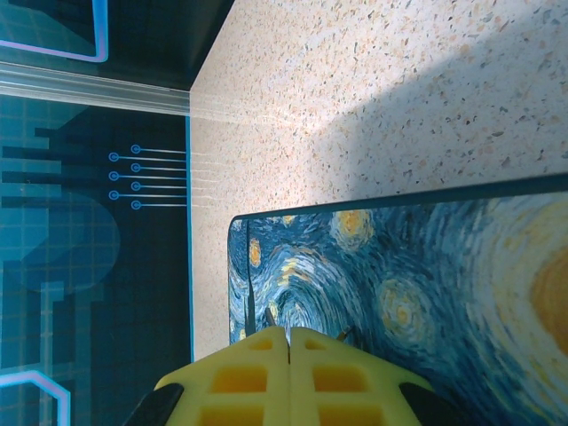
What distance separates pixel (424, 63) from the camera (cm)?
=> 16.2 centimetres
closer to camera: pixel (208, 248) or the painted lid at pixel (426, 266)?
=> the painted lid at pixel (426, 266)
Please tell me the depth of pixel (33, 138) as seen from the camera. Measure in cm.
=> 60.3 centimetres
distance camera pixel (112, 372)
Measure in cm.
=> 62.6 centimetres
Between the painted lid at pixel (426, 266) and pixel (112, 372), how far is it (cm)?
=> 70.6 centimetres
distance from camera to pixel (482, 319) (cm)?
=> 6.4 centimetres
